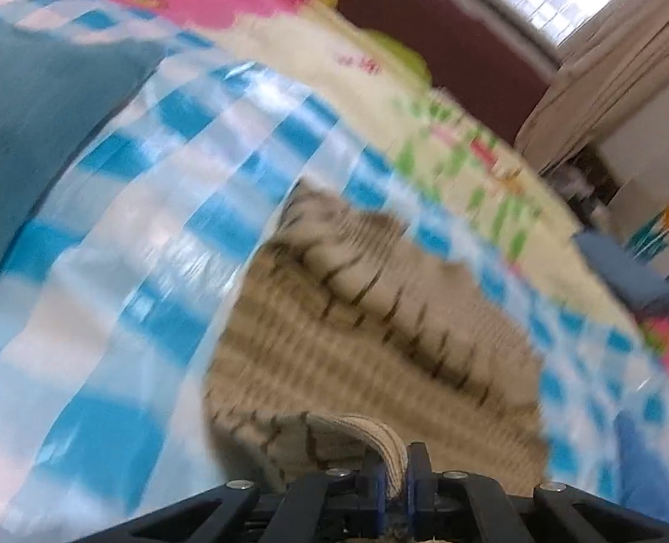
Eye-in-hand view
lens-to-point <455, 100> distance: 204 cm
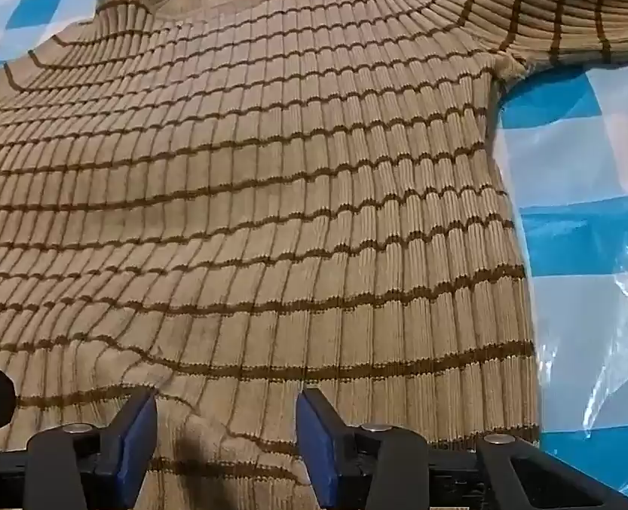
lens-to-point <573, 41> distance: 28 cm
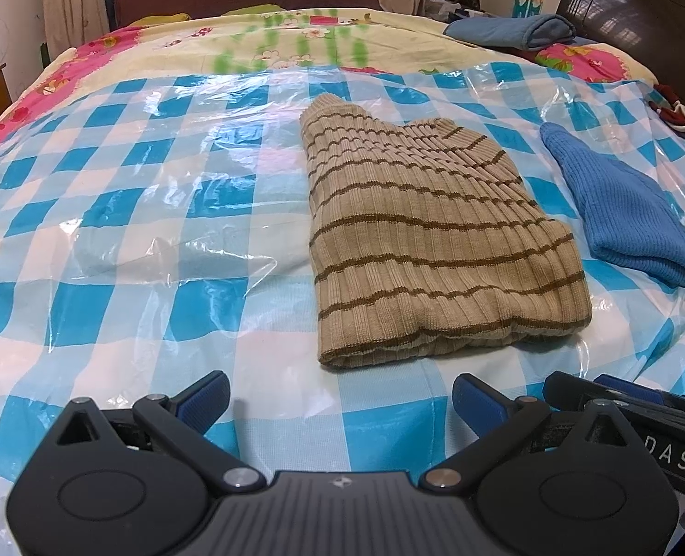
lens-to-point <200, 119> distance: 37 cm
